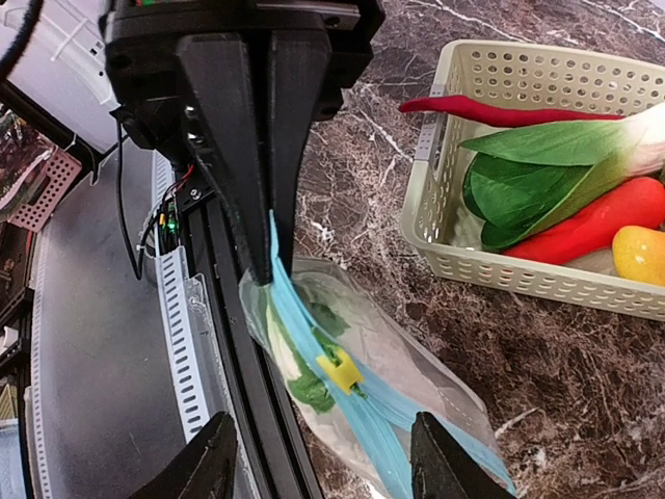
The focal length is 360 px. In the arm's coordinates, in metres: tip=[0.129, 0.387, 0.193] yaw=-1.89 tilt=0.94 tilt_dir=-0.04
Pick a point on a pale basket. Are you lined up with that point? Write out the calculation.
Pale basket: at (506, 75)
Going straight down, the gripper lands at: (348, 426)
Offset right in the picture ~ 0.131 m
Offset up in the picture ~ 0.266 m
Picture right, in the arm's axes = (cos(yaw), sin(yaw)) = (cos(-1.89), sin(-1.89)) = (-0.314, -0.949)
Picture up, in the arm's axes = (-sin(yaw), cos(yaw)) = (0.949, -0.314)
Move = offset right * picture right + offset up * picture up = 0.131 * (-0.314, -0.949) + 0.266 * (0.949, -0.314) = (0.211, -0.208) m
Target = tip + move = (0.129, 0.387) + (0.211, -0.208) = (0.340, 0.179) m
Length of the move = sqrt(0.211**2 + (-0.208)**2) = 0.296 m
Lined up (within 0.02 m)? 0.296 >= 0.02, so no
